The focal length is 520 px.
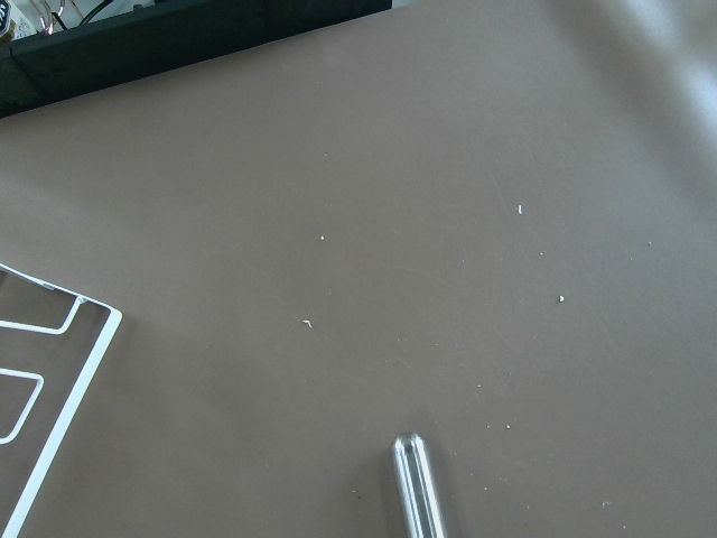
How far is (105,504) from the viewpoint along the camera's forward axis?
0.326 m

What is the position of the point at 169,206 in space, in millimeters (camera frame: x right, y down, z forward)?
(-140, -48, 386)

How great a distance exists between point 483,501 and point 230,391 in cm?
17.7

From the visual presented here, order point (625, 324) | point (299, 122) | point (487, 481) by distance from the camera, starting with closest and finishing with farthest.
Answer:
1. point (487, 481)
2. point (625, 324)
3. point (299, 122)

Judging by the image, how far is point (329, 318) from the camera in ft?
1.184

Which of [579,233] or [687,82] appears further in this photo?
[687,82]

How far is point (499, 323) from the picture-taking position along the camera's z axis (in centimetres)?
36.0

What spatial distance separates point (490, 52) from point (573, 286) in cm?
20.4

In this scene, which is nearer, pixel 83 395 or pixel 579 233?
pixel 83 395

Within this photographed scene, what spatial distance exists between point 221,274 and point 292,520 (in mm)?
170

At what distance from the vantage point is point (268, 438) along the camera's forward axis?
338 mm

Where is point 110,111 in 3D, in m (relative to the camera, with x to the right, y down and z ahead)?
(-0.196, -0.127, 0.410)

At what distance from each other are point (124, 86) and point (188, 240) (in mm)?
146

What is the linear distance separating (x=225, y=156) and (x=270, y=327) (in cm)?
13.9

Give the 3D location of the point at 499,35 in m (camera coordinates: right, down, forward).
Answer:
(0.116, -0.196, 0.431)

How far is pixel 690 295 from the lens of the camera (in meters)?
0.366

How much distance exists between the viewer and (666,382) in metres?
0.348

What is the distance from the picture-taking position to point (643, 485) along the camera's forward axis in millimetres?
329

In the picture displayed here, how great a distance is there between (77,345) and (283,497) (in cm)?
17.2

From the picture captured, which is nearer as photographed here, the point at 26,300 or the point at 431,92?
the point at 26,300

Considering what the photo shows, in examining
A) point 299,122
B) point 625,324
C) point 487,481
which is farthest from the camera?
point 299,122

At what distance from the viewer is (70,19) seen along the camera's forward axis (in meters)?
0.436

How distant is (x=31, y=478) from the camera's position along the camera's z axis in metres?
0.326
